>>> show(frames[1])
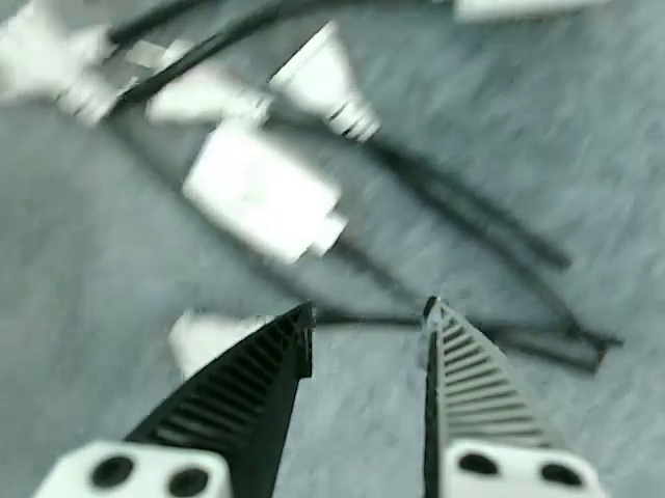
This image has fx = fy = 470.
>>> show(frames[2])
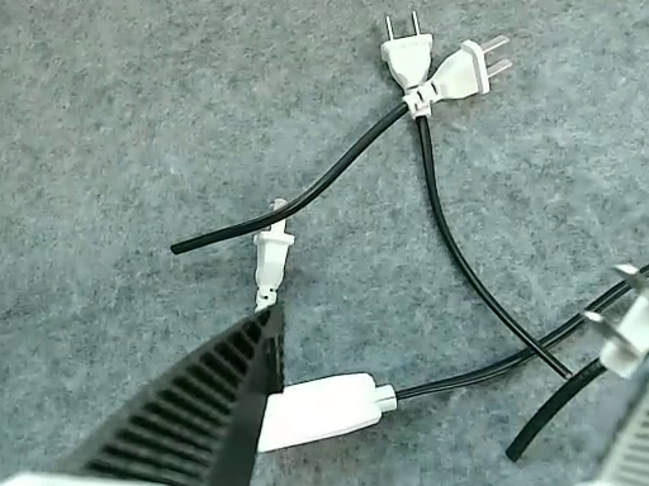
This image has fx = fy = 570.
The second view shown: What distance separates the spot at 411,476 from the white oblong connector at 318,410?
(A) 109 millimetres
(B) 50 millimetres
B
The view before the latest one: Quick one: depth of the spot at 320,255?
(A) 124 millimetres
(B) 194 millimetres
B
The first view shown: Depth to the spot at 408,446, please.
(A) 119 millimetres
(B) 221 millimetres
B
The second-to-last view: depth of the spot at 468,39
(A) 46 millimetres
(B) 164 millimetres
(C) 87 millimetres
B
